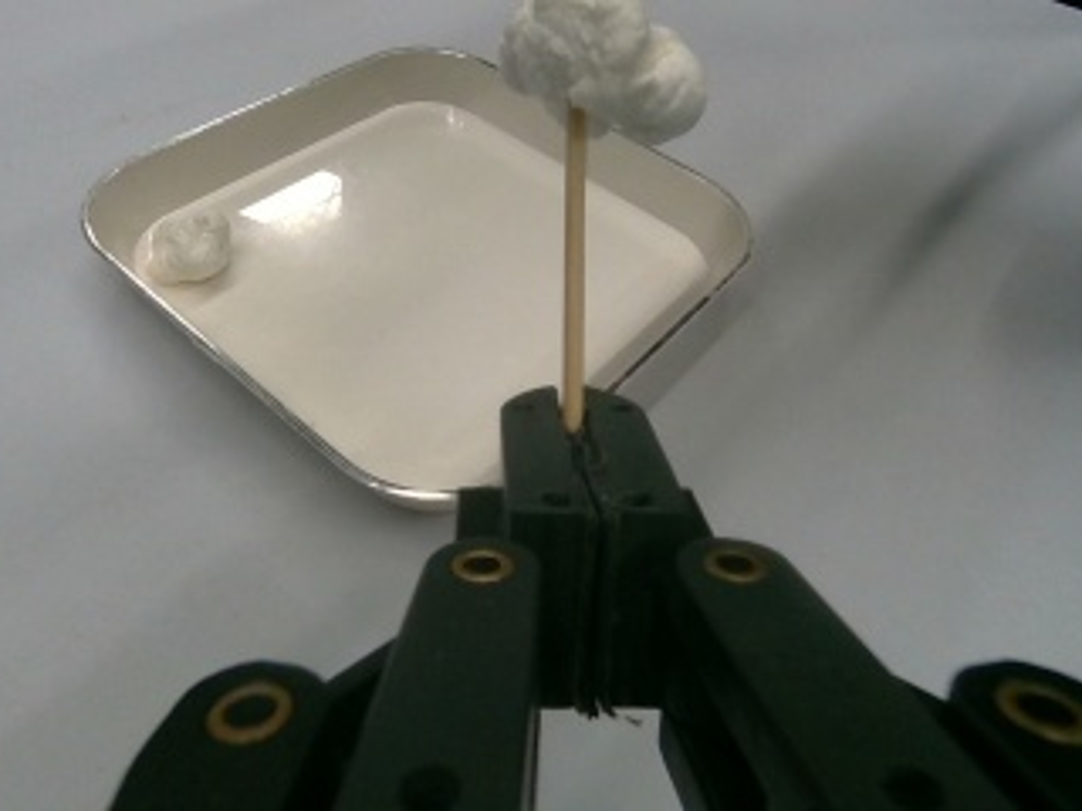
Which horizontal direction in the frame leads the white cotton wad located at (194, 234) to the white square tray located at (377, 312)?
Right.
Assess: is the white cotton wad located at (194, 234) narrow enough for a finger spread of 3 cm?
Yes.
